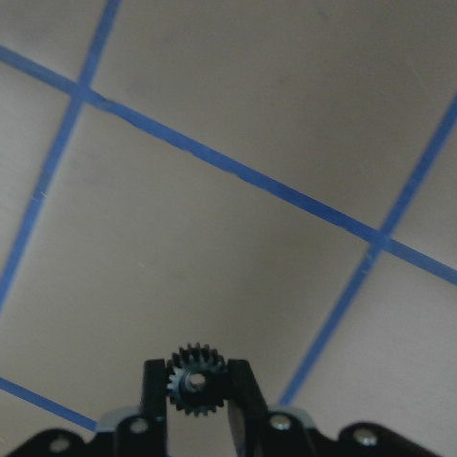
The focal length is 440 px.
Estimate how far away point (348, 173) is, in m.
0.32
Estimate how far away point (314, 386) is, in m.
0.35
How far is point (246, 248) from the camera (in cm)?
33.1
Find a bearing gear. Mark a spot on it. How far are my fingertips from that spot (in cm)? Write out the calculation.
Where the fingertips would meet: at (196, 387), depth ≈ 16.0 cm
Bearing gear: at (196, 368), depth ≈ 14.6 cm
Forward = object depth - fingertip depth = 14.6 - 16.0 = -1.4 cm
Right of the fingertips ≈ -0.1 cm
Down from the fingertips ≈ -1.1 cm
Straight-line distance = √(forward² + right² + down²) = √((-1.4)² + (-0.1)² + (-1.1)²) = 1.8 cm
